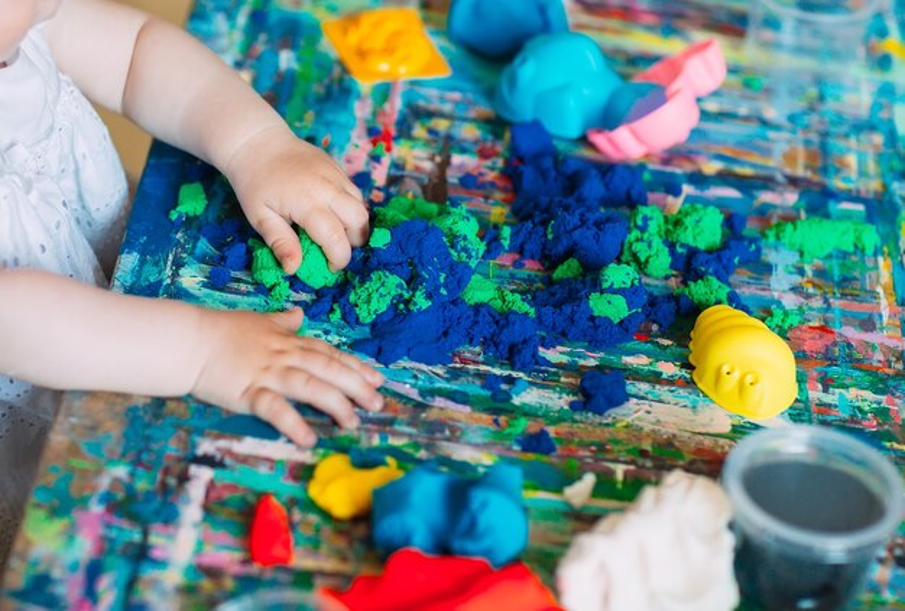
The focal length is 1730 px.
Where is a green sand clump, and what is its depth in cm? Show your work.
Position in the image: (824, 237)
Edges: (764, 234), (879, 239)
Apparent size = √((879 − 764)² + (239 − 234)²) = 115 px
Real size ≈ 6.5 cm
Depth = focal length × real size ÷ apparent size = 1730 × 6.5 ÷ 115 = 97.8 cm
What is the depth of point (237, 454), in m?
0.829
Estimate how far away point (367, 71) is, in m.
1.052
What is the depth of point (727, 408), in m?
0.869
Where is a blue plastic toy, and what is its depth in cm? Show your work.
Position in the image: (571, 87)
Edges: (502, 77), (662, 101)
Apparent size = √((662 − 502)² + (101 − 77)²) = 162 px
Real size ≈ 9.5 cm
Depth = focal length × real size ÷ apparent size = 1730 × 9.5 ÷ 162 = 101.5 cm
